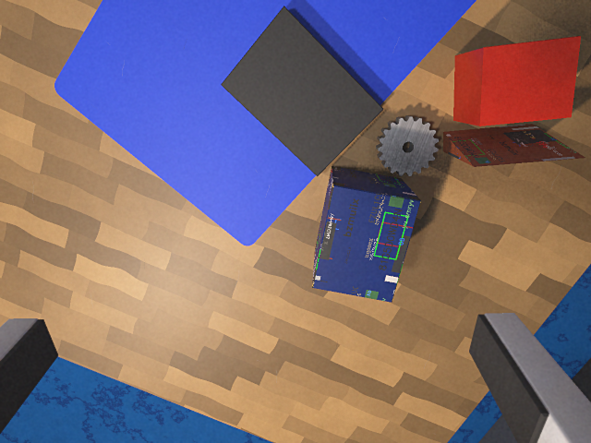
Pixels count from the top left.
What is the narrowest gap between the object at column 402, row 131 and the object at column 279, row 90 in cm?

1.4

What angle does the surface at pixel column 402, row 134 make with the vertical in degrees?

90

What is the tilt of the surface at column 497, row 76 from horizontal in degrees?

0

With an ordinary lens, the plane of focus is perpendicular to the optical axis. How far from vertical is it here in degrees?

71

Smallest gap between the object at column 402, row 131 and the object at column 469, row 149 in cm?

0.9

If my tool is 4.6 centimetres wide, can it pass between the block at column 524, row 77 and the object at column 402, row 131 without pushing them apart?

no

